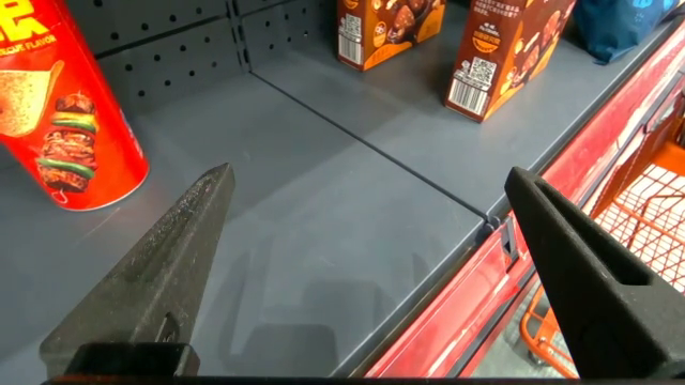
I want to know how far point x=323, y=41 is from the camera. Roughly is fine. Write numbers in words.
sixteen inches
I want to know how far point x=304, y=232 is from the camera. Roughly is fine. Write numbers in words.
nine inches
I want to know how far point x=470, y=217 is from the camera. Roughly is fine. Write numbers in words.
ten inches
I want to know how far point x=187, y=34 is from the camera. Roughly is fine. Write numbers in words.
thirteen inches
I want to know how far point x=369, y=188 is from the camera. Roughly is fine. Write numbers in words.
ten inches
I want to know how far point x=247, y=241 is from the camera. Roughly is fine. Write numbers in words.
nine inches
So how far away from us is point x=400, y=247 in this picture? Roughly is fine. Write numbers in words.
nine inches
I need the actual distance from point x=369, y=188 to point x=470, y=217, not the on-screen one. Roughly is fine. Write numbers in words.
three inches
